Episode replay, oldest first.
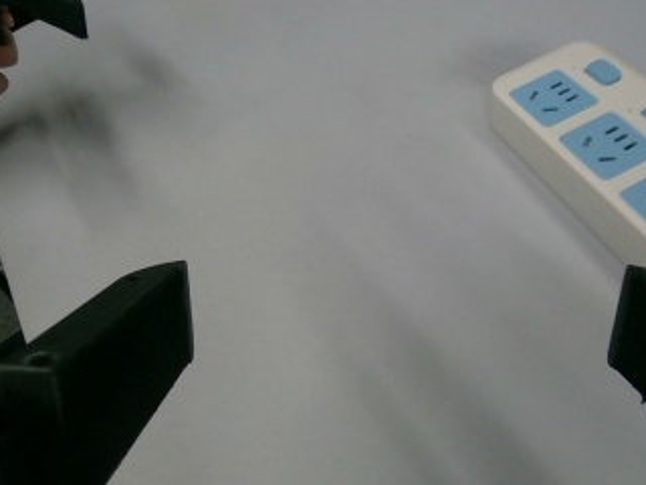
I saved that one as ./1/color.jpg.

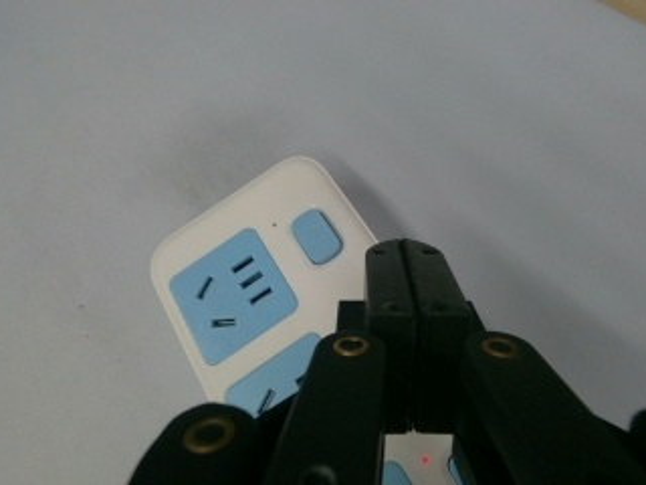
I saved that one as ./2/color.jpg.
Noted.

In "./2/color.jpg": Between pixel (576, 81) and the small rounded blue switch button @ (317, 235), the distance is 12.5 cm.
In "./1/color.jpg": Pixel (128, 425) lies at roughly 7.4 cm from the camera.
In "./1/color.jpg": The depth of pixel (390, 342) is 21.2 cm.
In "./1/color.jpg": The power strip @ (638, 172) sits 19.3 cm from the camera.
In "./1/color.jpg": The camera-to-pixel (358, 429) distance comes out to 19.6 cm.
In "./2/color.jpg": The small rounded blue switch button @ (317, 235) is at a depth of 14.2 cm.
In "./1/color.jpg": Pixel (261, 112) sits 32.4 cm from the camera.
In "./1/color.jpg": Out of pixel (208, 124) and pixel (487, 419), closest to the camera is pixel (487, 419).
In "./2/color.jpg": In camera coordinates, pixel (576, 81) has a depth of 16.9 cm.
